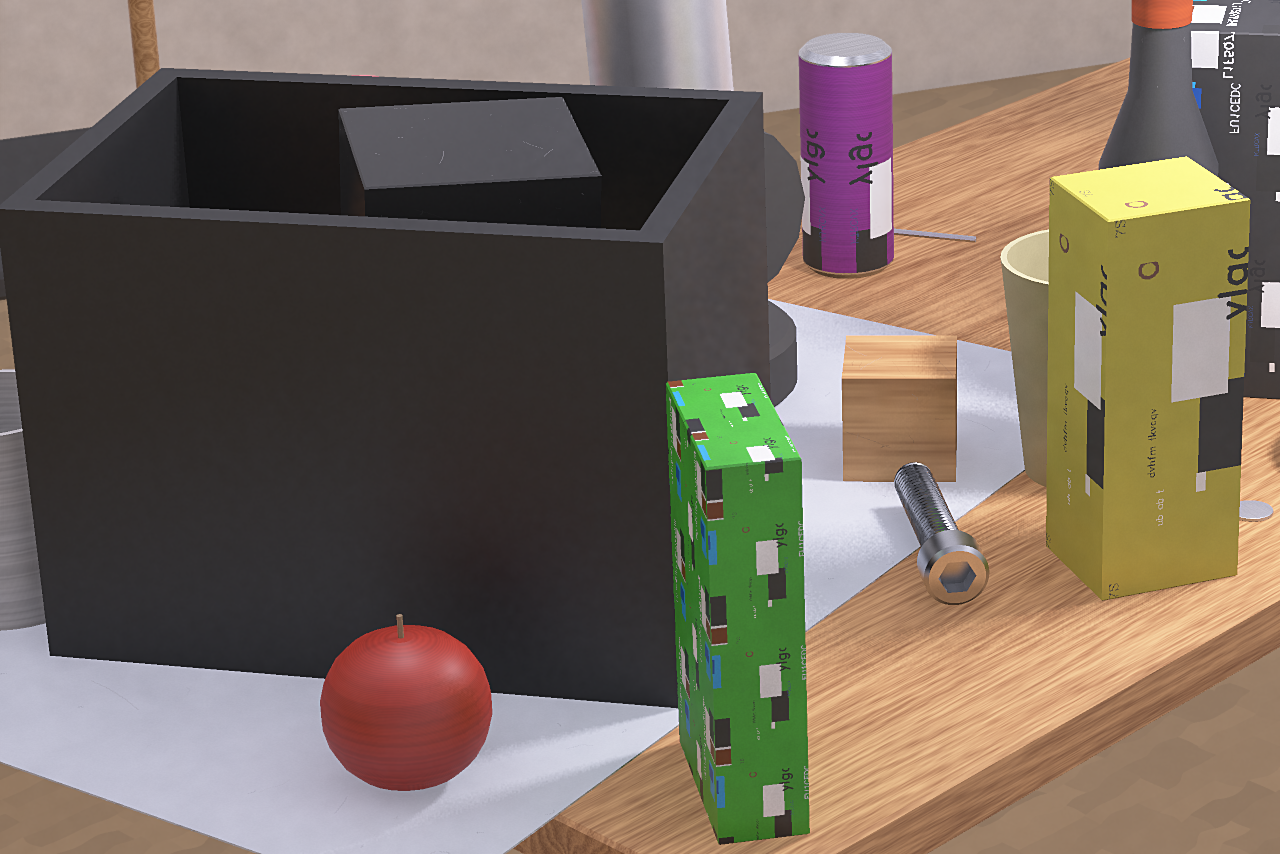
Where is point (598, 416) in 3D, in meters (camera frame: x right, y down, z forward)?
(-0.018, -0.004, 1.476)

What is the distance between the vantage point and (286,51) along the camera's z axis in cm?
491.9

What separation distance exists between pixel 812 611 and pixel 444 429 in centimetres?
21.6

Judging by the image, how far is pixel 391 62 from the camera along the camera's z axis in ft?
16.32

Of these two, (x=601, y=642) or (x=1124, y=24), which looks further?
(x=1124, y=24)

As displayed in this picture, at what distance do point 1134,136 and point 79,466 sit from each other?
1.807ft

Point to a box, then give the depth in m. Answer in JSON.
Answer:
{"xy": [739, 606], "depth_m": 1.375}

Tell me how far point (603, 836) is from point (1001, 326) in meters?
0.58

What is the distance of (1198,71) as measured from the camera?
1.75m

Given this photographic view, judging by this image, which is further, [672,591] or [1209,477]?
[1209,477]

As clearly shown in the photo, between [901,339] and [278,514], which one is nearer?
[278,514]

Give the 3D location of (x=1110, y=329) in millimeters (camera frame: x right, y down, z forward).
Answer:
(212, -44, 1551)

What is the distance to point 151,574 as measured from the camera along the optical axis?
156.3cm

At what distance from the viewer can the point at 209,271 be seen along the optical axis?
1.49 metres

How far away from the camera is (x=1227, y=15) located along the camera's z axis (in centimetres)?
176.4

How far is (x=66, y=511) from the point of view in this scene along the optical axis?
5.120 feet

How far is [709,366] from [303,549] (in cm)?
19.9

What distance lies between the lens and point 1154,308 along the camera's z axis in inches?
61.18
